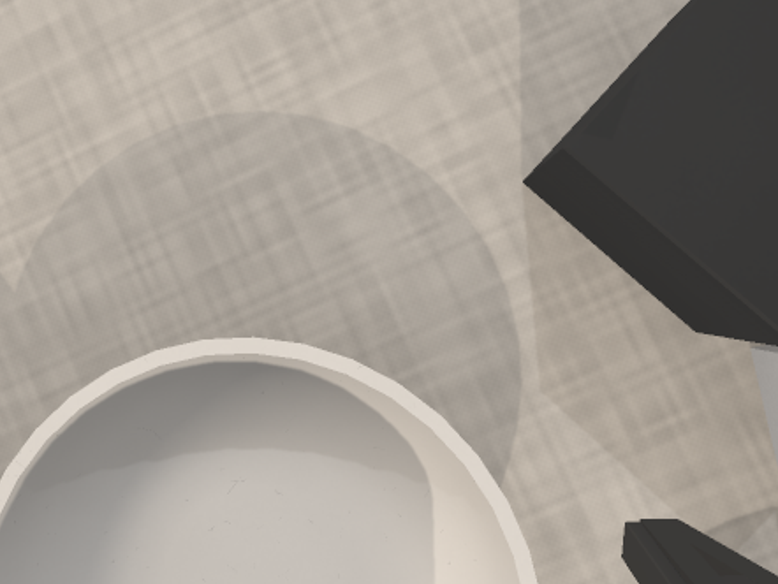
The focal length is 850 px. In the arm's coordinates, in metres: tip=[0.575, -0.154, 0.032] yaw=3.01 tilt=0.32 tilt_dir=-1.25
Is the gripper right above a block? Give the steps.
Block: pixel (733, 153)
Going straight down, the gripper lands at: (333, 433)
Offset right in the picture ~ 0.066 m
Offset up in the picture ~ 0.051 m
Picture right, in the arm's axes = (cos(yaw), sin(yaw)) = (cos(3.01), sin(3.01)) = (-0.991, 0.131)
Picture up, in the arm's axes = (-sin(yaw), cos(yaw)) = (-0.131, -0.991)
Move = offset right * picture right + offset up * picture up = 0.066 * (-0.991, 0.131) + 0.051 * (-0.131, -0.991) = (-0.072, -0.042) m
New position = tip + move = (0.575, -0.154) + (-0.072, -0.042) = (0.503, -0.196) m
Length of the move = sqrt((-0.072)**2 + (-0.042)**2) = 0.083 m
Lined up (within 0.02 m)? 0.083 >= 0.02, so no
